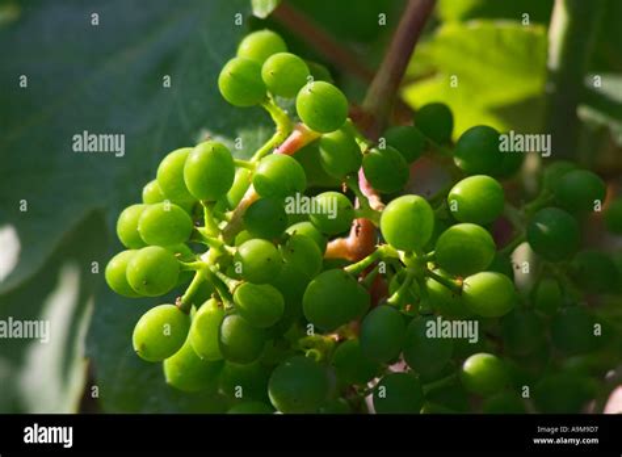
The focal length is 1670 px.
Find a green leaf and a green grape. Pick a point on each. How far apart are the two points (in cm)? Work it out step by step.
Green leaf: pixel (484, 74), depth ~ 39.9 cm
Green grape: pixel (333, 300), depth ~ 28.3 cm
Offset across the image ~ 6.2 cm
Depth offset = 39.9 - 28.3 = 11.6 cm
Total distance = sqrt(offset across the image**2 + depth offset**2) = sqrt(6.2**2 + 11.6**2) = 13.2 cm
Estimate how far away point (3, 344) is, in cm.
39.4
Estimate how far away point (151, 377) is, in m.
0.341
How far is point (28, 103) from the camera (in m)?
0.378
